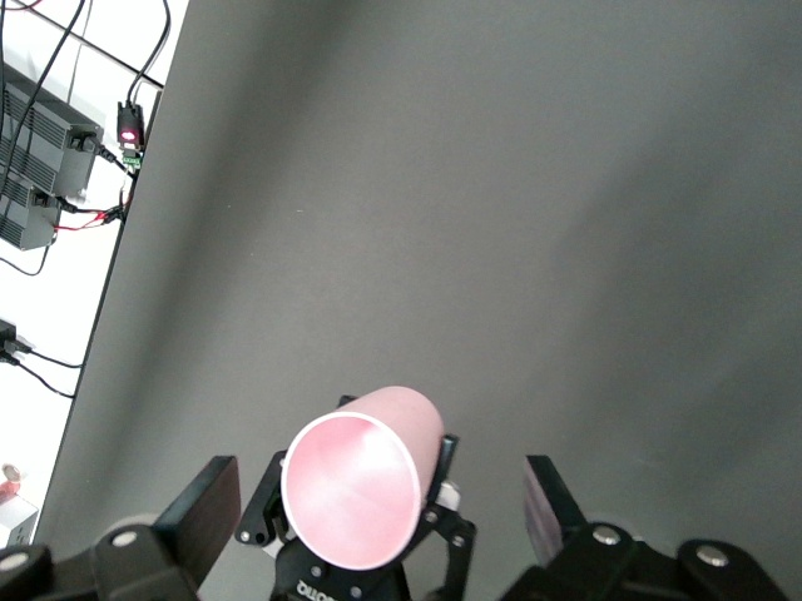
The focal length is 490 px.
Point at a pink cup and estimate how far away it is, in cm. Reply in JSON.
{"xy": [357, 475], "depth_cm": 29.1}
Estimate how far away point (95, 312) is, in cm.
80.3
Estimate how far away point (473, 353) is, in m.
0.69
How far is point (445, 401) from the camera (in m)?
0.72
